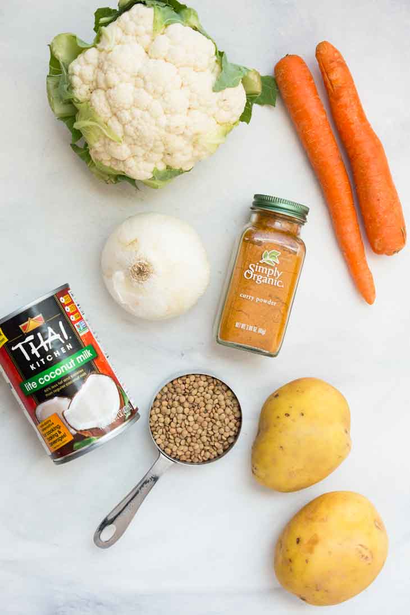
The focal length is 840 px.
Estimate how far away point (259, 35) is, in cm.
64.3
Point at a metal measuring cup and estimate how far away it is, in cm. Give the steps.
Pixel: (148, 481)
Opposite edges: (98, 546), (224, 381)
Span in pixels = sqrt((224 - 98)^2 + (546 - 381)^2) = 208 px
True span: about 15.5 cm
Distance = focal length * true span / span in pixels = 840 * 15.5 / 208 = 62.6 cm
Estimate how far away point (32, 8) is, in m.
0.630
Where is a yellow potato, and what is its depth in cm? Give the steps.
Pixel: (301, 434)
Opposite edges: (270, 487), (329, 384)
Span in pixels = sqrt((329 - 270)^2 + (487 - 384)^2) = 119 px
True span: about 8.5 cm
Distance = focal length * true span / span in pixels = 840 * 8.5 / 119 = 60.0 cm
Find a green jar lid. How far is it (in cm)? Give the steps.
Pixel: (281, 206)
Opposite edges: (253, 199), (307, 213)
Span in pixels = sqrt((307 - 253)^2 + (213 - 199)^2) = 56 px
True span: about 4.0 cm
Distance = focal length * true span / span in pixels = 840 * 4.0 / 56 = 60.0 cm
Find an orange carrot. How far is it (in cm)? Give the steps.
Pixel: (324, 164)
Opposite edges: (287, 55), (372, 301)
Span in pixels = sqrt((372 - 287)^2 + (301 - 55)^2) = 260 px
True span: about 19.7 cm
Distance = focal length * true span / span in pixels = 840 * 19.7 / 260 = 63.6 cm
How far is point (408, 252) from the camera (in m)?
0.661
